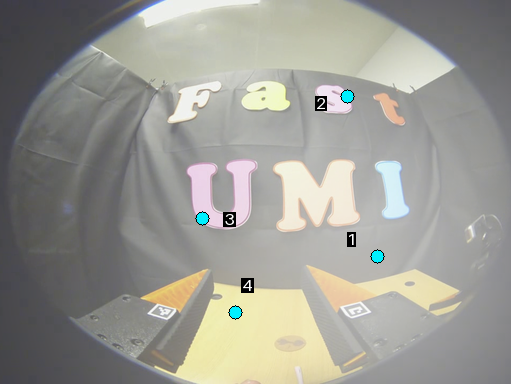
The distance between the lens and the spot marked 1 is 25.1 in.
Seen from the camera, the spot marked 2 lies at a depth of 30.8 in.
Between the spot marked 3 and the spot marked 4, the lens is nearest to the spot marked 4.
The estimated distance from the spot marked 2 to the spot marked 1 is 41.7 in.
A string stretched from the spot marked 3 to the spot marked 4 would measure 19.4 in.
